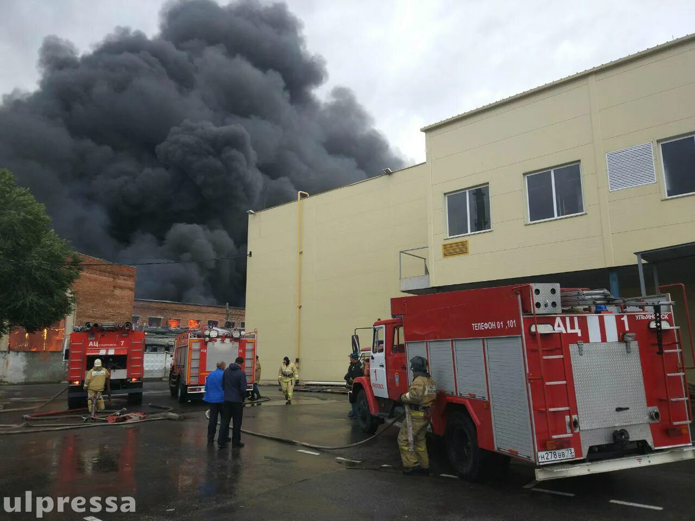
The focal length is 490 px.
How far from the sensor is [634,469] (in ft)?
22.8

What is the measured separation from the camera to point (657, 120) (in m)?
11.5

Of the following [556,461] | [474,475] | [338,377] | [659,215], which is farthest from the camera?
[338,377]

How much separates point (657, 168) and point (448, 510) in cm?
984

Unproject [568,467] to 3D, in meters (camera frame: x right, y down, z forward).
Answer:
(2.33, 2.18, 5.22)

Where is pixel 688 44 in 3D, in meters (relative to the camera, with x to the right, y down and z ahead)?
(7.81, -4.95, 11.33)

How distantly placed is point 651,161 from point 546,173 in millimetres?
2457

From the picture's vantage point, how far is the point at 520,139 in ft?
44.7

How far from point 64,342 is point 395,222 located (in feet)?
80.9

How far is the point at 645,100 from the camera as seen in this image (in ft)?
38.6

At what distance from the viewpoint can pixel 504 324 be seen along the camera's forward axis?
19.2ft

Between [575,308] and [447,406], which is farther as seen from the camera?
[447,406]

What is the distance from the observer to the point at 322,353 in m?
22.8

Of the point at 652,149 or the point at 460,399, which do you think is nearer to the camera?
the point at 460,399

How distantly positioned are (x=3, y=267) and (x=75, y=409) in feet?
19.0

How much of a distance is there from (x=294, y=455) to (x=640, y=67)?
11796 millimetres

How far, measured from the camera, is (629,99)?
1200 centimetres

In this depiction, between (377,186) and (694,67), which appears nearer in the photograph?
(694,67)

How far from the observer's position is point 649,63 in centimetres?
1184

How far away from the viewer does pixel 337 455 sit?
8211 mm

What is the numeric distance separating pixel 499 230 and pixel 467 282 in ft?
5.56

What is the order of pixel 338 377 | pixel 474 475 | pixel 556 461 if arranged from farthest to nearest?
pixel 338 377 → pixel 474 475 → pixel 556 461

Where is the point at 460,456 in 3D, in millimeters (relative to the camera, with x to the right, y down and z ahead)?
(1516, 2629, 6629)
